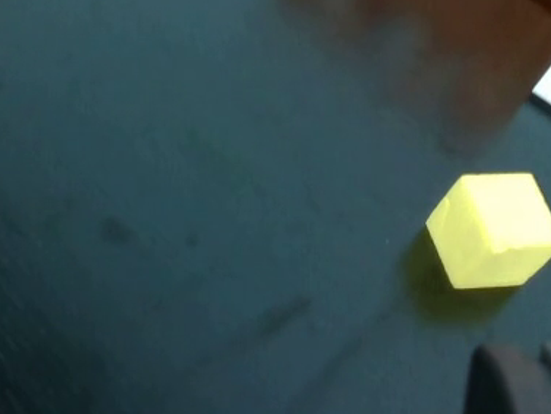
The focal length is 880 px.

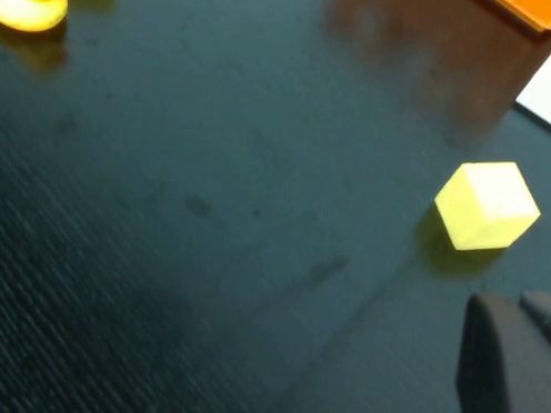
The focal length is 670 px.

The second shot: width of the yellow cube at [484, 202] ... 50 millimetres.
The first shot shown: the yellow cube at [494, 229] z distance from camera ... 362 millimetres.
